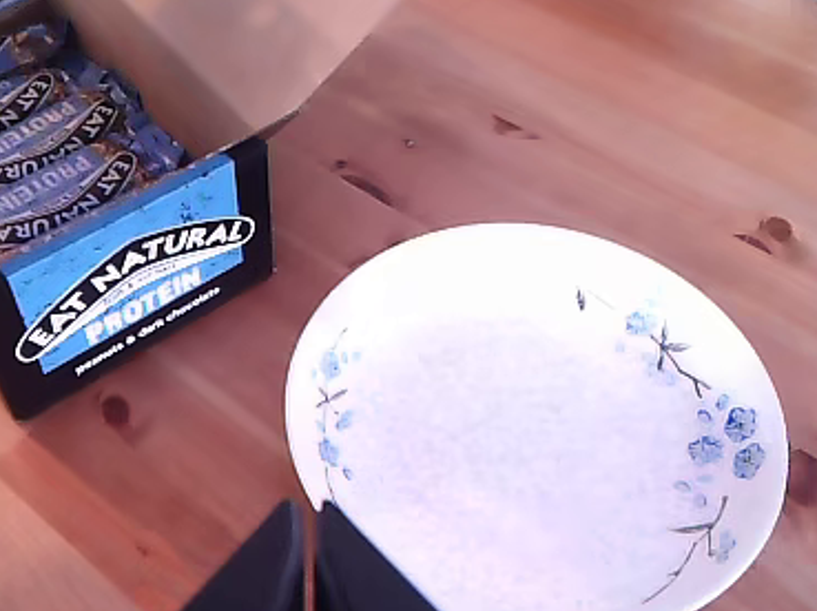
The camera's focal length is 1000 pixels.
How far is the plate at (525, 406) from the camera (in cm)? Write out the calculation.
Physical size ~ 19.1 cm
Opposite edges: (359, 270), (727, 586)
Size in pixels = sqrt((727 - 359)**2 + (586 - 270)**2) = 485 px
Depth = focal length * physical size / size in pixels = 1000 * 19.1 / 485 = 39.4 cm
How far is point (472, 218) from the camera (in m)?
0.511
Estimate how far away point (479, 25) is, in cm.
60.8
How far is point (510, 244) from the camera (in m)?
0.455
